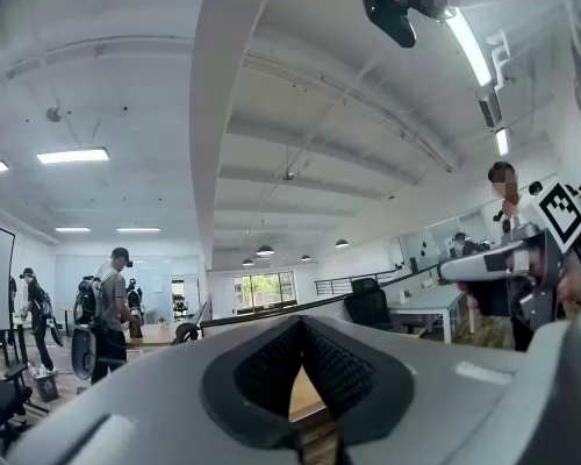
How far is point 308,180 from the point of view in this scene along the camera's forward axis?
178.92 inches

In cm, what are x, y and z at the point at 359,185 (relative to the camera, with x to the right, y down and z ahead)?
(213.2, -147.5, 509.6)

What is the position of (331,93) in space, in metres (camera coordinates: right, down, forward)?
(0.492, -1.755, 1.833)

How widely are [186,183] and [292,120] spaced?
2.866 m

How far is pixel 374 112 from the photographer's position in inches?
80.71

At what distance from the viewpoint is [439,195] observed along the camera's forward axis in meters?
4.506

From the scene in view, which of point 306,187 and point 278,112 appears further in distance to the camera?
point 306,187

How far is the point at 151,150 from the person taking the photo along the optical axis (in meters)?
2.608

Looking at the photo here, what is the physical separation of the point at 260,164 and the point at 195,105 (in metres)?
3.054

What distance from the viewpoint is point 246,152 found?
128.69 inches

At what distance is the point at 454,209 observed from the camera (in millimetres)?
4196

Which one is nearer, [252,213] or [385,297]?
[385,297]

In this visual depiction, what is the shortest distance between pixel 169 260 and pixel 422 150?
738.5cm

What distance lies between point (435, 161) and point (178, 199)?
676.7cm

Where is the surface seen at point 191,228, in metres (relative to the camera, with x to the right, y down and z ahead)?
(-3.295, -0.137, 5.455)

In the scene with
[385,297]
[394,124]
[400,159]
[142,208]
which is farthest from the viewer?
[142,208]

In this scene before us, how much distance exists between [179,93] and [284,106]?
58.73 inches

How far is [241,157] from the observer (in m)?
3.379

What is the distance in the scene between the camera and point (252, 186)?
4.467 m

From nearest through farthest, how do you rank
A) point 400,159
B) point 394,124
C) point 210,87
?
point 210,87 < point 394,124 < point 400,159

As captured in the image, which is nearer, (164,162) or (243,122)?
(243,122)

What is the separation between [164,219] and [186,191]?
1762 mm

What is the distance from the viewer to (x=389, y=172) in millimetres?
4121
